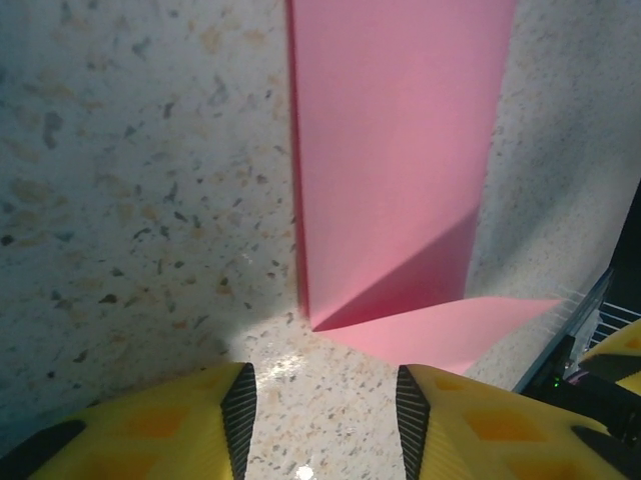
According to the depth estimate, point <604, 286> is 59.4 cm from the camera.
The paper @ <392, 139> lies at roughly 11.1 cm from the camera.
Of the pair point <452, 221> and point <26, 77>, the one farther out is point <452, 221>.
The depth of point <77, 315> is 6.5 cm.
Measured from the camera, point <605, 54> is 22.9 cm away.
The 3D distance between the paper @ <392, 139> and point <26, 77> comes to 8.4 cm.
